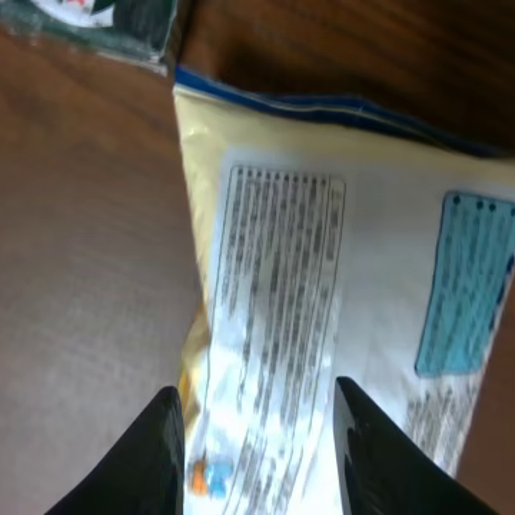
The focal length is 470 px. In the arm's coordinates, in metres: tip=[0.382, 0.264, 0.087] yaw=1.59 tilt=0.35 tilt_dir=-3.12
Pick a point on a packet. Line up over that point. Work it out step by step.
Packet: pixel (362, 213)
Spot straight below the gripper: (246, 361)
Offset right in the image ≈ 0.035 m
Offset up in the image ≈ 0.044 m
Image right, in the arm's axes = (cos(yaw), sin(yaw)) = (cos(1.59), sin(1.59)) = (-0.019, 1.000)
Image up, in the arm's axes = (-sin(yaw), cos(yaw)) = (-1.000, -0.019)
Move = offset right · image right + offset up · image up = 0.035 · (-0.019, 1.000) + 0.044 · (-1.000, -0.019) = (-0.045, 0.034) m
Target = tip + move = (0.382, 0.264) + (-0.045, 0.034) = (0.337, 0.298) m
Distance to move = √((-0.045)² + 0.034²) = 0.056 m
Already lined up (within 0.02 m)? 0.056 ≥ 0.02, so no
